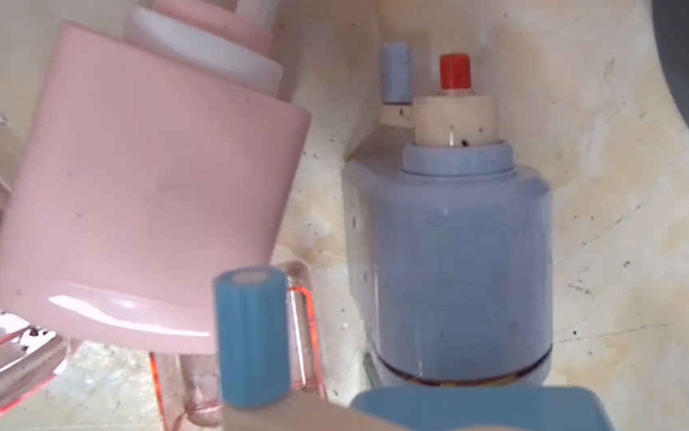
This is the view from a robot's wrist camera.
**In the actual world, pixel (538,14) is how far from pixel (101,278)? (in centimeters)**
I get 18.0 centimeters.

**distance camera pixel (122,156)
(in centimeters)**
It's about 13.2 centimeters away.

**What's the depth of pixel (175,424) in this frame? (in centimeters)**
It's about 22.8 centimeters away.

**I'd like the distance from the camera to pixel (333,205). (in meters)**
Estimated at 0.222 meters.

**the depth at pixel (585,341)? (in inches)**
The depth is 10.0 inches.

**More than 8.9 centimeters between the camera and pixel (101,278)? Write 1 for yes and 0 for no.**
1

